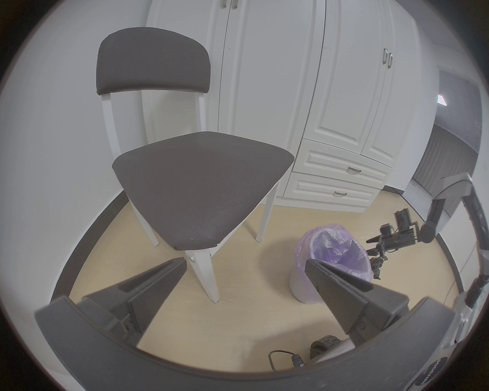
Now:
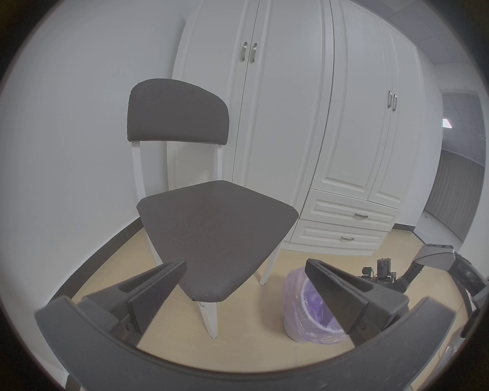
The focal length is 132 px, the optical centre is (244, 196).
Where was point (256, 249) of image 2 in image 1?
[252, 184]
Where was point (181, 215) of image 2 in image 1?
[161, 161]
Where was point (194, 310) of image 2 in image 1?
[190, 277]
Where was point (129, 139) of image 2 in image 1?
[98, 92]
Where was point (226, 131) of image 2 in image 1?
[208, 77]
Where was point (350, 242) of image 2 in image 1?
[342, 198]
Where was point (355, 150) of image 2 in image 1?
[349, 100]
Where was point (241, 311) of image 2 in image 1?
[240, 270]
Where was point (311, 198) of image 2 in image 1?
[304, 149]
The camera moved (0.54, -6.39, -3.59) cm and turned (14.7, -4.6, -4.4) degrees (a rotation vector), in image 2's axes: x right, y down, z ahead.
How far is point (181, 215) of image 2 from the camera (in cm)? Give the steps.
Match in image 1: (161, 161)
Lens distortion: too large to triangulate
Estimated depth ≈ 29.4 cm
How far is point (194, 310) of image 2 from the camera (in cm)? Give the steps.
Match in image 1: (190, 277)
Lens distortion: too large to triangulate
Estimated depth ≈ 41.4 cm
